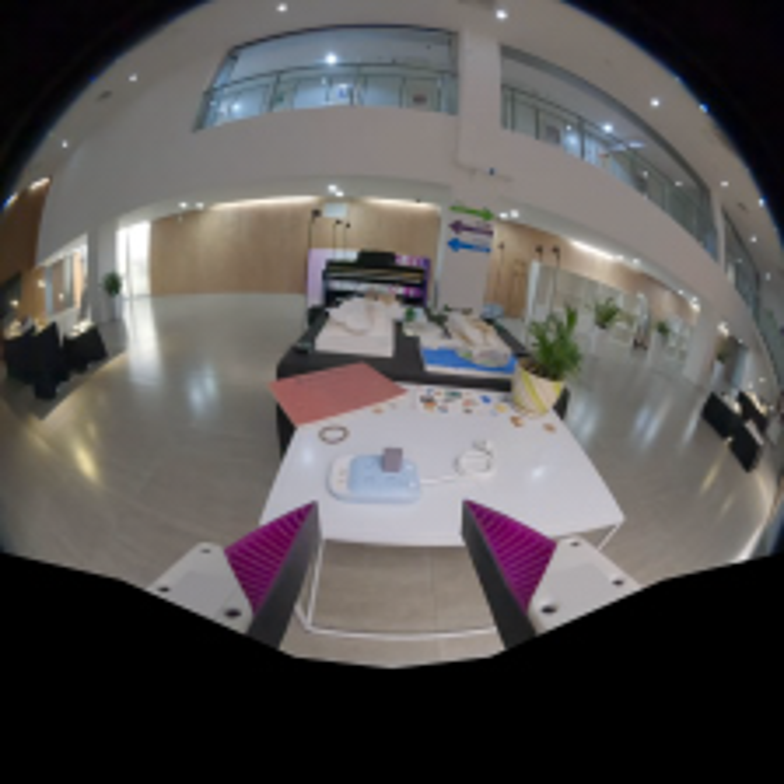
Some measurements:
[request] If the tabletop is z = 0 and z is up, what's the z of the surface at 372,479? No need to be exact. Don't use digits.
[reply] Thirty-two millimetres
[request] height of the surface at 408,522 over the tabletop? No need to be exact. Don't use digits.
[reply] Zero millimetres
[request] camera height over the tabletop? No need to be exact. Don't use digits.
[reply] Four hundred sixty-five millimetres
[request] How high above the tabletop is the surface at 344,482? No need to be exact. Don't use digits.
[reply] Twenty-one millimetres
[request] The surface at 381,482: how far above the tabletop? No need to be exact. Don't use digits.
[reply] Thirty-two millimetres
